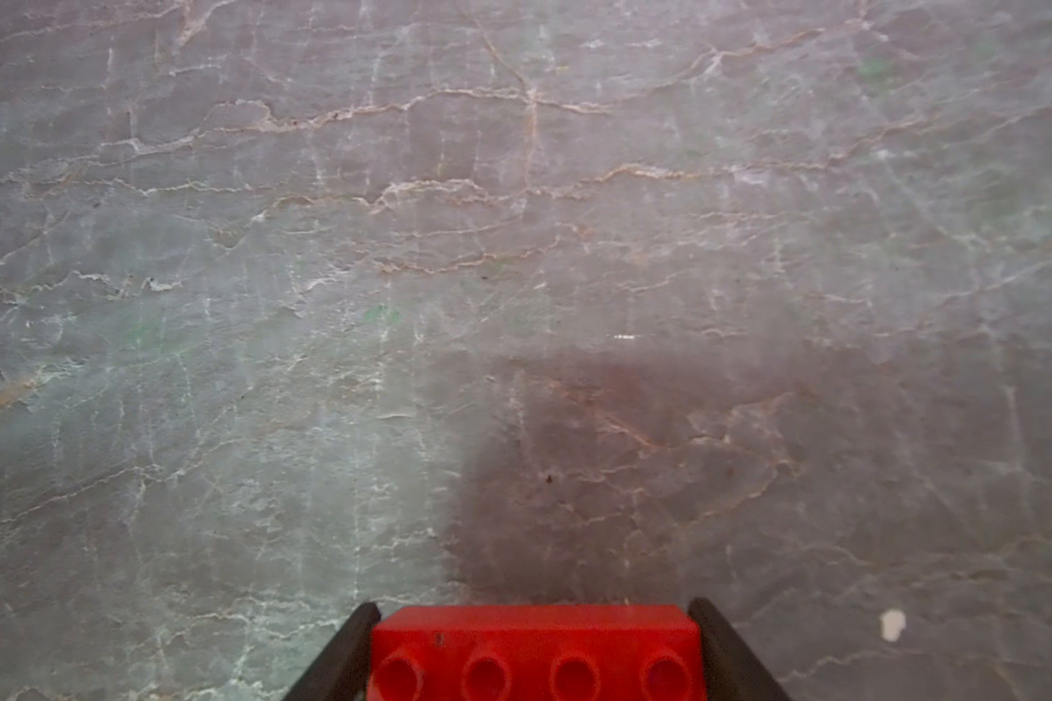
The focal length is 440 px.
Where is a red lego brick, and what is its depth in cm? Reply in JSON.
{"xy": [506, 692], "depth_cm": 7.1}
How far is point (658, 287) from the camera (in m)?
0.141
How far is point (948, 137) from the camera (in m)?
0.143
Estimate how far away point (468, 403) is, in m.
0.138
